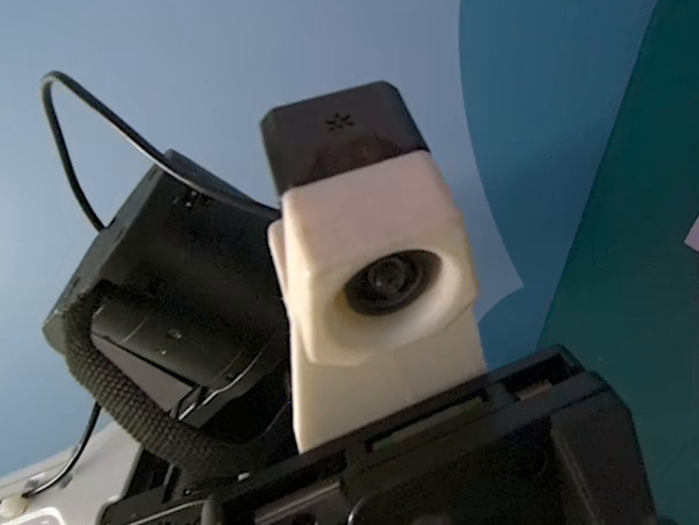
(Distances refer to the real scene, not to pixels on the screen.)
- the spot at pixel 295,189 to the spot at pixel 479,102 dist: 576 millimetres.
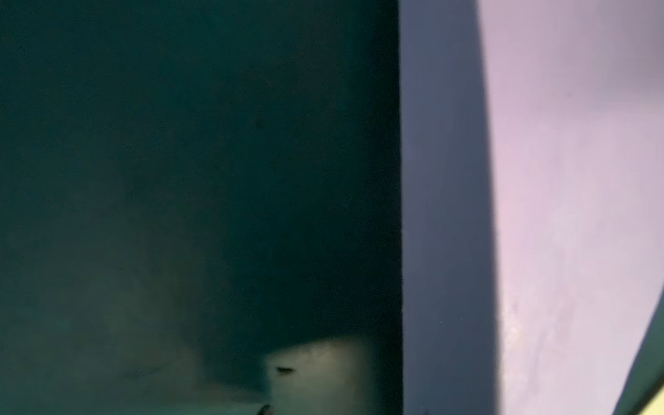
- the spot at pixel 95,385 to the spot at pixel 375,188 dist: 98 millimetres.
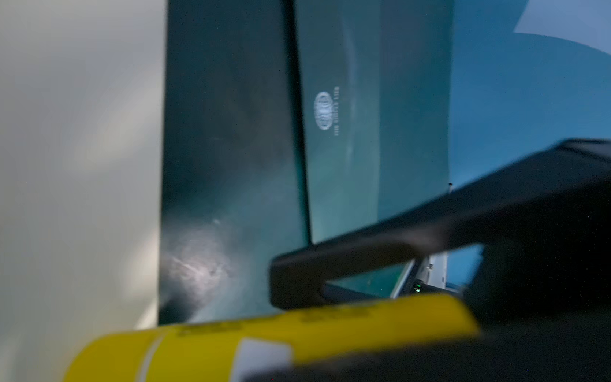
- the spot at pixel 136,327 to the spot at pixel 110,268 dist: 23 millimetres.
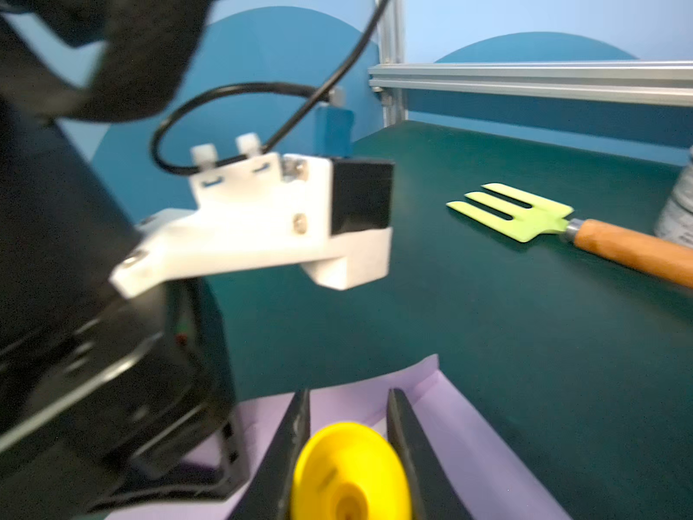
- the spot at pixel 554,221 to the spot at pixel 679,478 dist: 186 millimetres.
